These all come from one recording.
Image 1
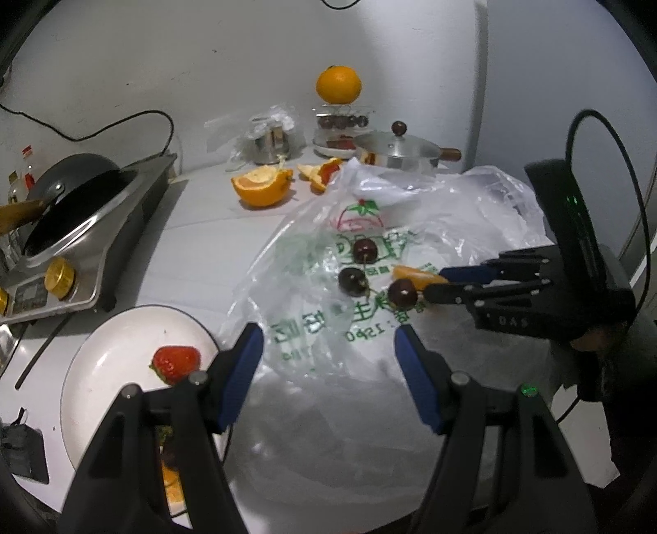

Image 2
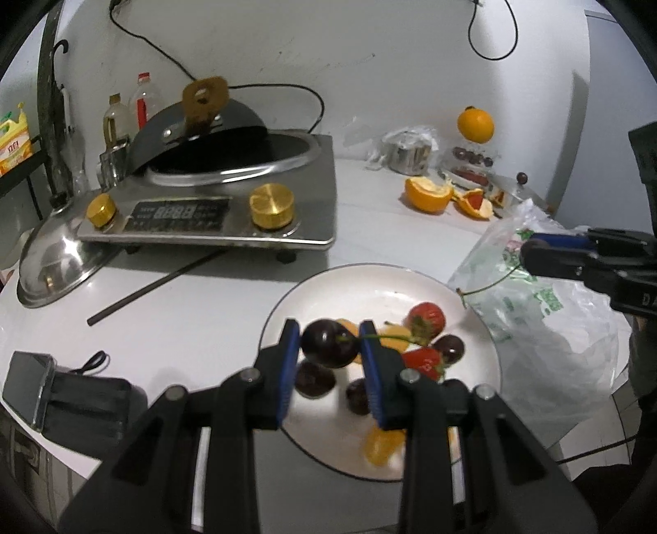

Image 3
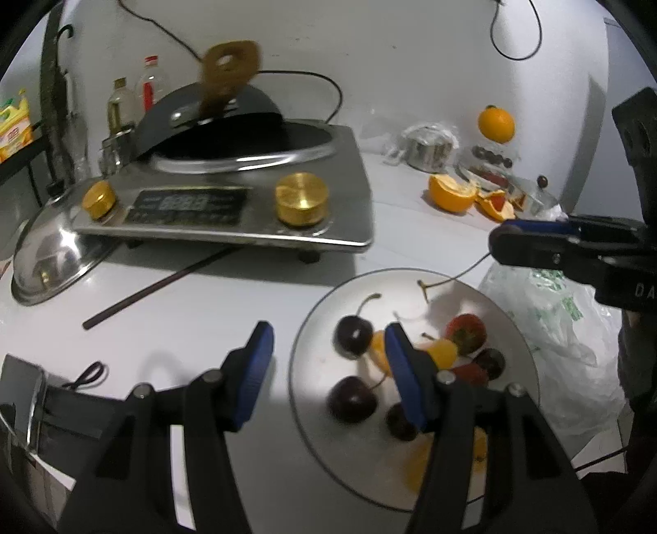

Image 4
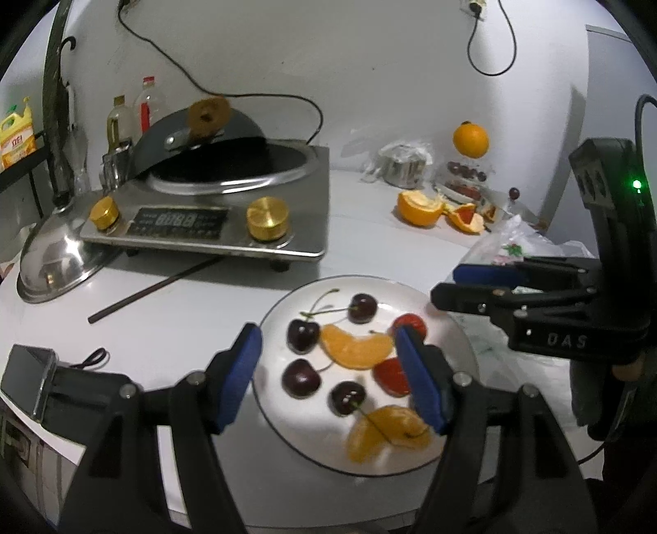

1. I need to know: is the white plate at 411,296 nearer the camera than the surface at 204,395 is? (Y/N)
N
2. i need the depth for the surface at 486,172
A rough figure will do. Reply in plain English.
That's 52 centimetres.
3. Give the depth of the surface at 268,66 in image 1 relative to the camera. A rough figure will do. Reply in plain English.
That's 45 centimetres.
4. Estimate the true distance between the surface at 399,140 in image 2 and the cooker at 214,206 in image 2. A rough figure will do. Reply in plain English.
roughly 46 centimetres
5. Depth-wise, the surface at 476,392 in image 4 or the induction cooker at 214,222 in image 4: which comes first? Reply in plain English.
The surface at 476,392 in image 4 is nearer the lens.
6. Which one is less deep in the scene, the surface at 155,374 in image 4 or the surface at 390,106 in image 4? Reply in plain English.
The surface at 155,374 in image 4 is closer.
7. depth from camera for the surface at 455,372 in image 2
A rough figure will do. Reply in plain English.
That's 17 centimetres.
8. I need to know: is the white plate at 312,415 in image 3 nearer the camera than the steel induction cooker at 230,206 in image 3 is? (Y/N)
Y
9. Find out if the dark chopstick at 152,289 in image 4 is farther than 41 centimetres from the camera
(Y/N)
N
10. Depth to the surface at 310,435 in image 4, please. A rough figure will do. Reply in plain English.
The depth is 14 centimetres.
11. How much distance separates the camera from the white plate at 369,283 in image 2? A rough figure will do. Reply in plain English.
23 centimetres, roughly.
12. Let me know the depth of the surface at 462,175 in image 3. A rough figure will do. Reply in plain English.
Roughly 56 centimetres from the viewpoint.
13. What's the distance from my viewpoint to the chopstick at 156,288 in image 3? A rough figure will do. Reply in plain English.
It's about 21 centimetres away.
